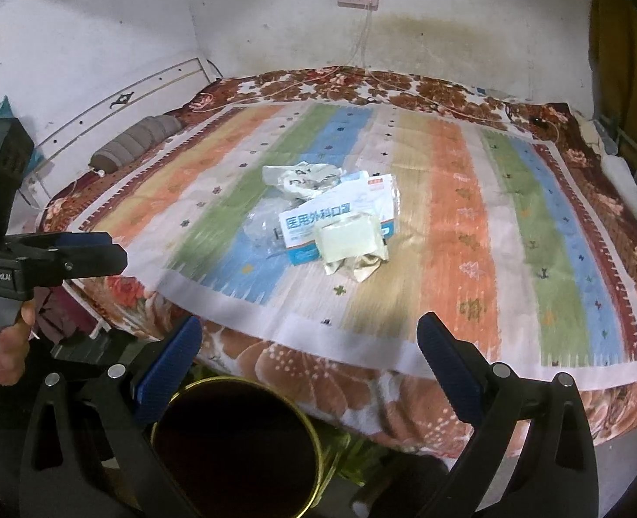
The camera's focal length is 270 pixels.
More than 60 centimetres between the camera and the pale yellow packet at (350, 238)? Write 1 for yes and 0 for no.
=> 0
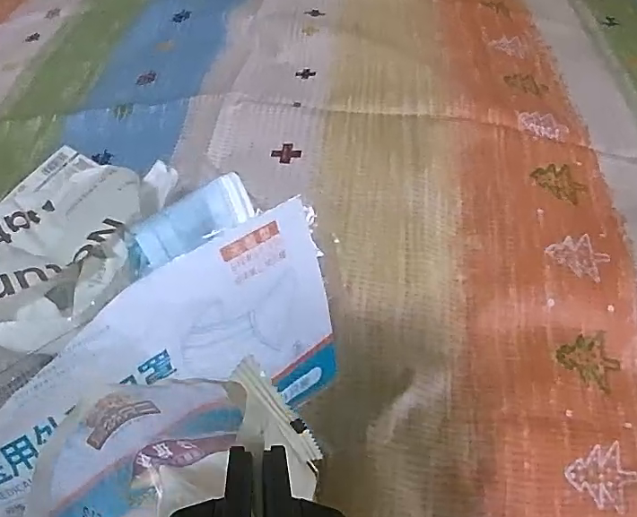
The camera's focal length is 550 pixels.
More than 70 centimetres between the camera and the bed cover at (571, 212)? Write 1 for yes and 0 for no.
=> 0
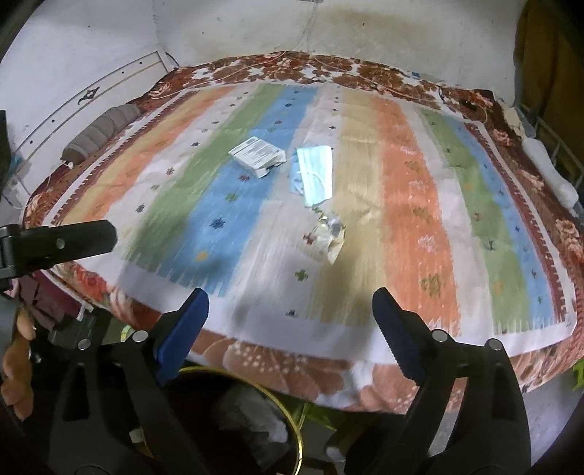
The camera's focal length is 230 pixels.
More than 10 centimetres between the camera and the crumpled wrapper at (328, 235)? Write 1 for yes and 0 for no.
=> 1
